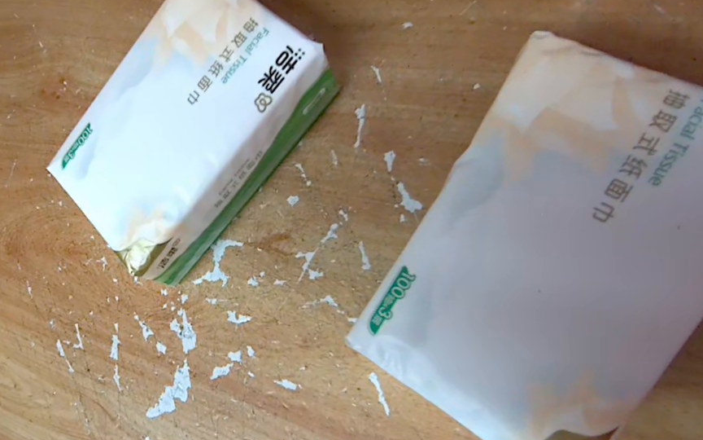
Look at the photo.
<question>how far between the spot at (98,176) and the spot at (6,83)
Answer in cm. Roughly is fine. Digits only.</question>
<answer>18</answer>
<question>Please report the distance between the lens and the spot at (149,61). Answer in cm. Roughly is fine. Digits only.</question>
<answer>28</answer>
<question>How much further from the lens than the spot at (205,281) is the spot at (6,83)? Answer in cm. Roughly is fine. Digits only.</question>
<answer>6</answer>
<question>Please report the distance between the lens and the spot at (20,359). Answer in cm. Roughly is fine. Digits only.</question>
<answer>31</answer>
